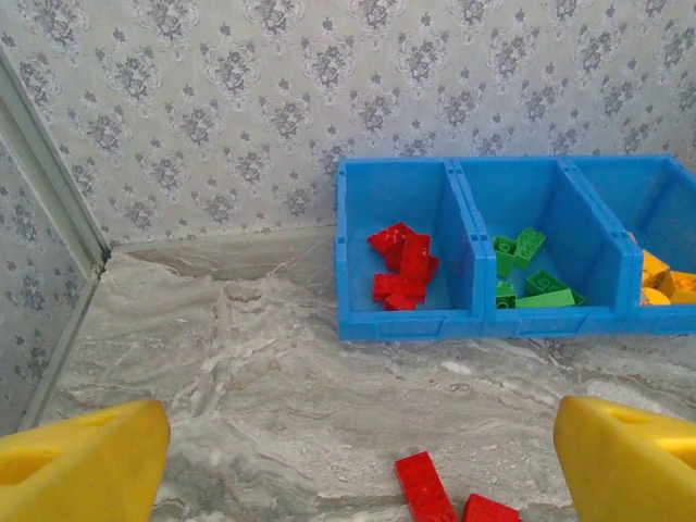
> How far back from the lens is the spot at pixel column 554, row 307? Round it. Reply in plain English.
The spot at pixel column 554, row 307 sits about 46 centimetres away.
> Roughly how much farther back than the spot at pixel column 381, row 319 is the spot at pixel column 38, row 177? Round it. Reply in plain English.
It's 9 centimetres farther away.
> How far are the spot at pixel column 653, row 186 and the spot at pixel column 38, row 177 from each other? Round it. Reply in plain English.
Close to 82 centimetres.
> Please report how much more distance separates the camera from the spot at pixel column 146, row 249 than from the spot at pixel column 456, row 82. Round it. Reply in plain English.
The spot at pixel column 146, row 249 is 9 centimetres farther back.
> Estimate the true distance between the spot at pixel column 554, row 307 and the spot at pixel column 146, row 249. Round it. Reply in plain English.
It comes to 56 centimetres.
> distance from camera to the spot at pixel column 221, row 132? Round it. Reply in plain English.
It's 56 centimetres away.
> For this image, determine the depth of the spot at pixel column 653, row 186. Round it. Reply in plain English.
Looks like 59 centimetres.
